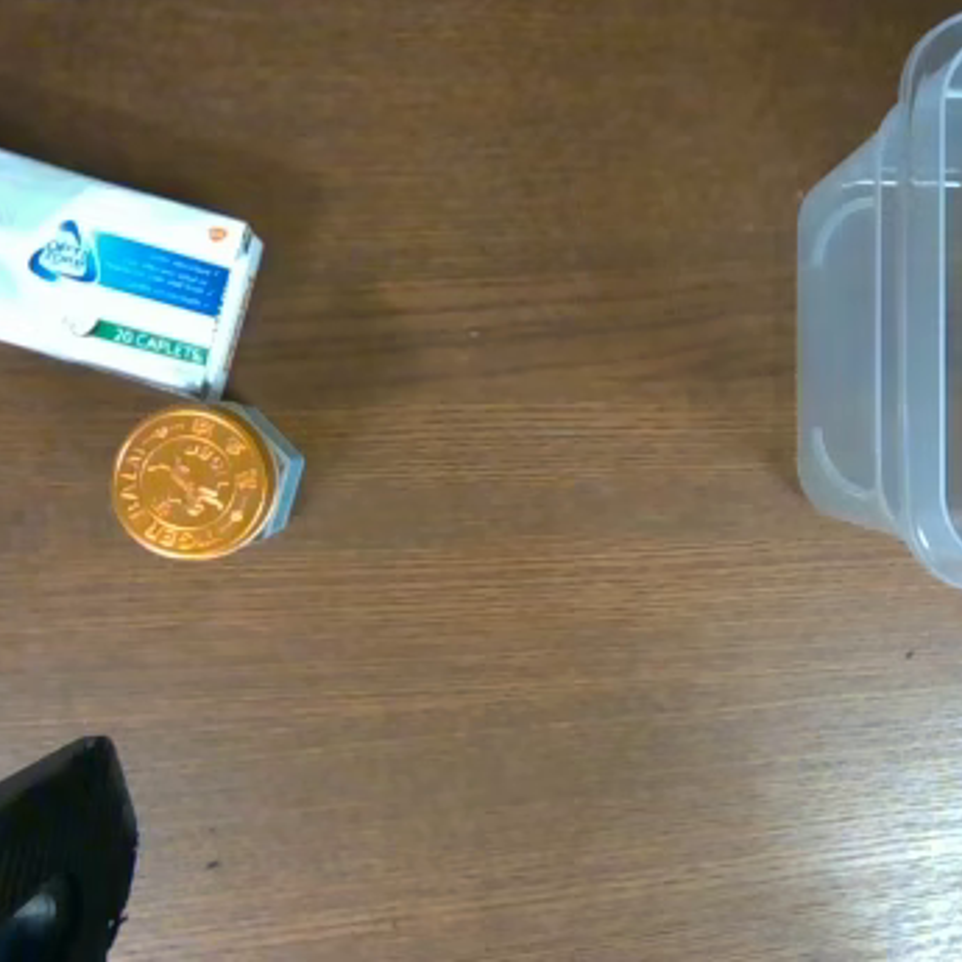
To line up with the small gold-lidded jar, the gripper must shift left.
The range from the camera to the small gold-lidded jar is 8.9 inches.
